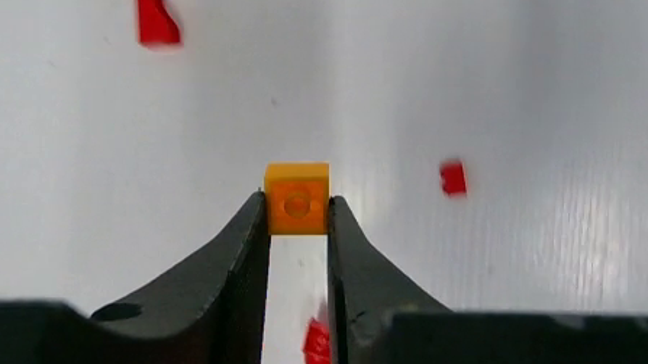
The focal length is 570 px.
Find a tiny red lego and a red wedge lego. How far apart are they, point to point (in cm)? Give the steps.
Tiny red lego: at (451, 176), depth ≈ 28.9 cm
Red wedge lego: at (156, 16), depth ≈ 31.7 cm
Difference in the image plane ≈ 18.0 cm
Depth difference = 31.7 - 28.9 = 2.8 cm
Straight-line distance = sqrt(difference in the image plane^2 + depth difference^2) = sqrt(18.0^2 + 2.8^2) = 18.2 cm
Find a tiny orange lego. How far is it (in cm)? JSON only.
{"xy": [297, 197], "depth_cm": 14.0}
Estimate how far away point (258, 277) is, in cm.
11.5
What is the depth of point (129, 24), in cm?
32.8
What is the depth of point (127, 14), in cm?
32.8
